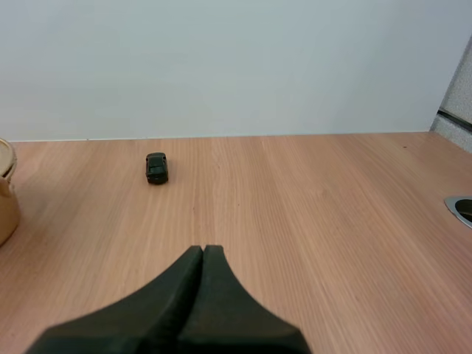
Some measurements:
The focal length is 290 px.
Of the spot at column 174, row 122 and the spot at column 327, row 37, the spot at column 327, row 37 is higher.
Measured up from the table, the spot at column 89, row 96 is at 7 cm.
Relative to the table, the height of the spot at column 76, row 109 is 5 cm.
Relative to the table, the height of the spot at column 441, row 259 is 0 cm.
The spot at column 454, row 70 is 11 cm above the table.
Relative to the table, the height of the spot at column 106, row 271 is 0 cm.
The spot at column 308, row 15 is 18 cm above the table.
